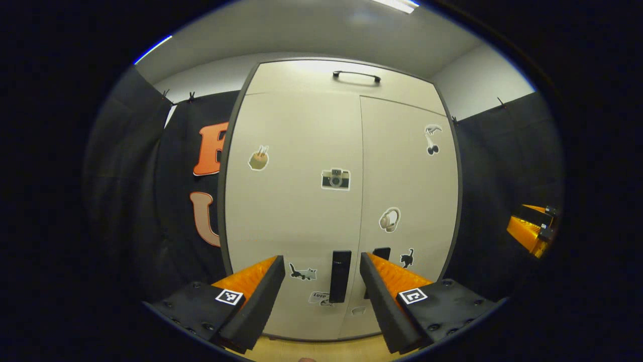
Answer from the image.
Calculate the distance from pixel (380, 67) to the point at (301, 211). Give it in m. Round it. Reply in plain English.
Just about 0.59 m.
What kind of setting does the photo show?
It shows an indoor space with a pale sticker-decorated cabinet standing between dark curtains.
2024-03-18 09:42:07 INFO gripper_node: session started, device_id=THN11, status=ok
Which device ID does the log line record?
The log line records the device ID THN11.
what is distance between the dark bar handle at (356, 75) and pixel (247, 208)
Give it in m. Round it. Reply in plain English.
Close to 0.52 m.
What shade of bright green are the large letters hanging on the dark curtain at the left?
They're orange-red, not green.
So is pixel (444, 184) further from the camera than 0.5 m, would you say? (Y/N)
N
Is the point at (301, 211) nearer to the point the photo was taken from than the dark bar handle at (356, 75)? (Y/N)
Y
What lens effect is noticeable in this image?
Strong fisheye distortion with dark corners
